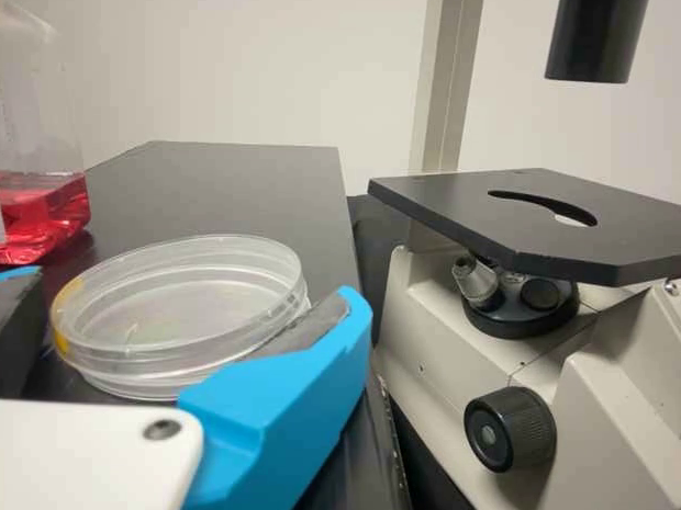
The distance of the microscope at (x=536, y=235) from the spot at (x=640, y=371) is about 90 mm.
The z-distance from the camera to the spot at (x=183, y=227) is 348 mm.
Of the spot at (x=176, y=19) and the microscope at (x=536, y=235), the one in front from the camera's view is the microscope at (x=536, y=235).
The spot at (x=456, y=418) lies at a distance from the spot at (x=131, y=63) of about 985 mm.
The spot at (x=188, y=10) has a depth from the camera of 971 mm.
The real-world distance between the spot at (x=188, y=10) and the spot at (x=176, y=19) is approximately 31 mm.
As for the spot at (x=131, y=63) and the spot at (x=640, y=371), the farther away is the spot at (x=131, y=63).
